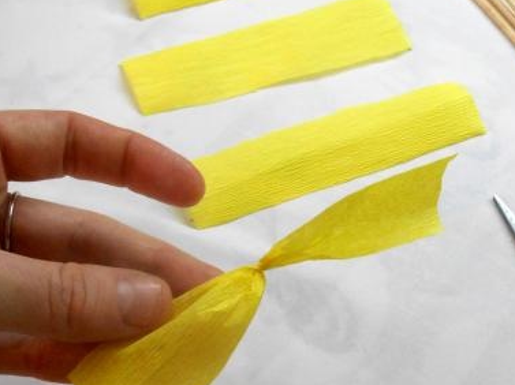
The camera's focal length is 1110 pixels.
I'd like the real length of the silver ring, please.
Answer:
Roughly 2.0 cm.
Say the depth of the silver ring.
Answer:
Roughly 37.7 cm.
